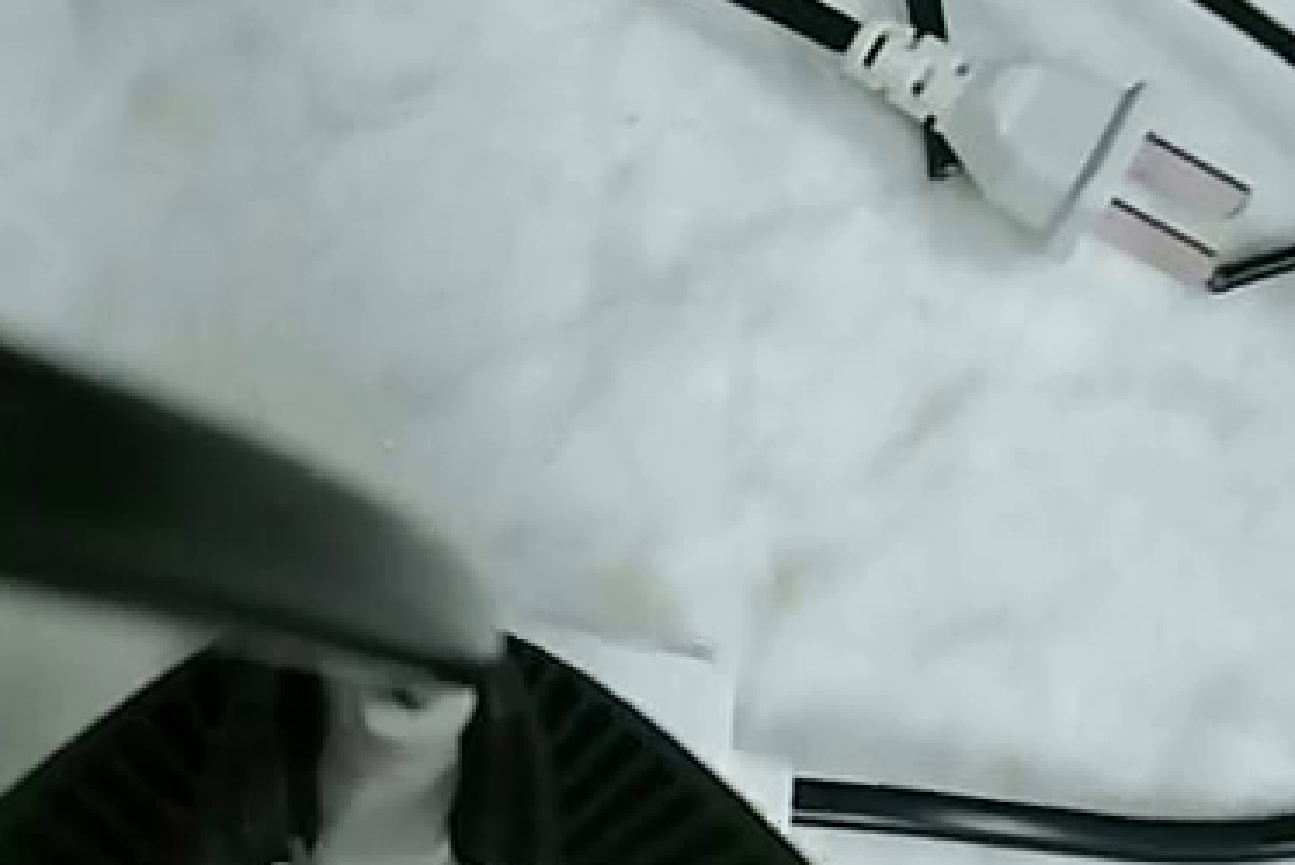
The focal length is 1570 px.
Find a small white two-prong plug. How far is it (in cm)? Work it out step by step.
Pixel: (1064, 151)
Opposite edges: (1022, 225), (1061, 70)
Size in pixels = sqrt((1061 - 1022)**2 + (225 - 70)**2) = 160 px
Real size ~ 2.2 cm
Depth = focal length * real size / size in pixels = 1570 * 2.2 / 160 = 21.6 cm
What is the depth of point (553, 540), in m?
0.198
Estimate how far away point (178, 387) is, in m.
0.205
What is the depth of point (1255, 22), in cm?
21.6
